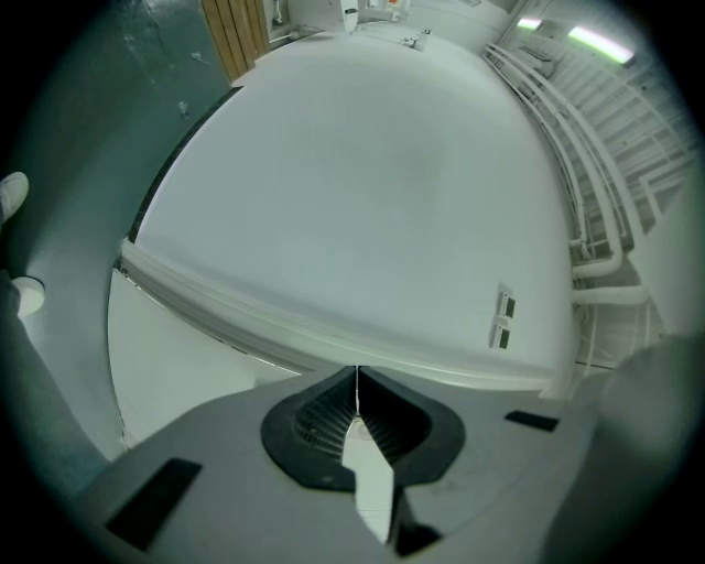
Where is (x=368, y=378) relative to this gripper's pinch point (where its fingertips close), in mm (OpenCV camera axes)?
(-1, 2, -20)

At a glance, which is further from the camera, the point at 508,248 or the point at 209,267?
the point at 508,248

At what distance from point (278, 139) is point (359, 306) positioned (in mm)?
615

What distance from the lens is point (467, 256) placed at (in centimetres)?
48.3

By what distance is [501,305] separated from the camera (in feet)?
1.615

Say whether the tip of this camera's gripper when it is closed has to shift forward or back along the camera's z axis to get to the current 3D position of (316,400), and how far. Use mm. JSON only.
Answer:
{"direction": "back", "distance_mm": 45}

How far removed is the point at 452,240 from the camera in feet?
1.568

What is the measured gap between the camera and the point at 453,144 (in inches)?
21.54

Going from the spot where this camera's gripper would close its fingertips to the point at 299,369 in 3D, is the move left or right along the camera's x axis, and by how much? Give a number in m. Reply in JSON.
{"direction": "left", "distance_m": 0.141}

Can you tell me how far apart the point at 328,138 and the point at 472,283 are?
68.2 cm

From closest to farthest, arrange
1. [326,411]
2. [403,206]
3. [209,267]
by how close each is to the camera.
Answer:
[326,411] < [209,267] < [403,206]

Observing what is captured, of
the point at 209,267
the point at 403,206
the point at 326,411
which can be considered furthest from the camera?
the point at 403,206

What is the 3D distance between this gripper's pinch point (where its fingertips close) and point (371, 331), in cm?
30.6

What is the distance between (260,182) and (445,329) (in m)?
0.695

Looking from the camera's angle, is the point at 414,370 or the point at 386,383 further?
the point at 414,370

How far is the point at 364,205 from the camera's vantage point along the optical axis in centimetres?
44.3

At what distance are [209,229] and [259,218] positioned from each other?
0.156 m

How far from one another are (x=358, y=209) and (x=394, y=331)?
13.53 inches

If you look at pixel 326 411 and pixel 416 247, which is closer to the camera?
pixel 326 411

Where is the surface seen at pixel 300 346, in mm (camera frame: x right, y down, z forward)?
(-132, 145, 362)

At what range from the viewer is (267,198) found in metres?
0.402

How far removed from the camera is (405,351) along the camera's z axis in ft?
1.338

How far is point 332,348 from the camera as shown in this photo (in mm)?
373

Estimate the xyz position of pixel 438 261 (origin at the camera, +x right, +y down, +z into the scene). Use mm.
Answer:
(243, -67, 461)

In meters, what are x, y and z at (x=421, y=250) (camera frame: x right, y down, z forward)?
(0.186, -0.097, 0.456)

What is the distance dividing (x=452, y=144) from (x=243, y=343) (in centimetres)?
104.5

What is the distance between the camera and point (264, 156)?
0.413m
